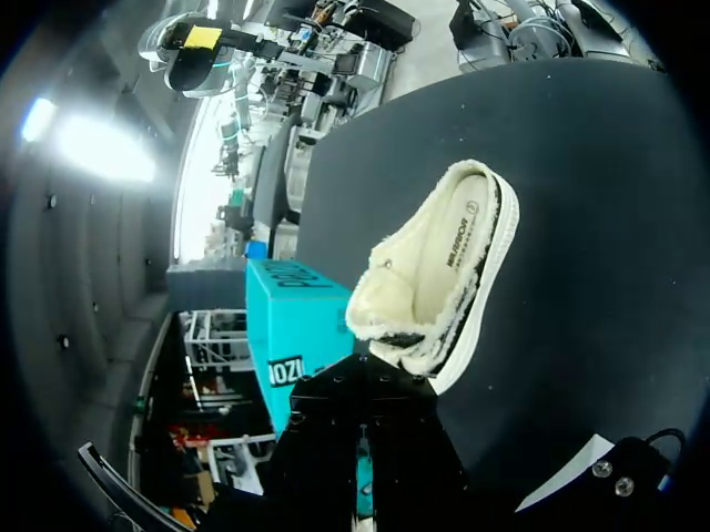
Tell me the distance from the camera to the point at 239,266. -> That's 1.68 m.
Determine whether the point at 214,221 or the point at 406,274 is closer to the camera. -> The point at 406,274.
distance camera the point at 353,201 -> Its depth is about 0.44 m.
Which is further off, the point at 178,273 or the point at 240,296? -> Farther: the point at 240,296
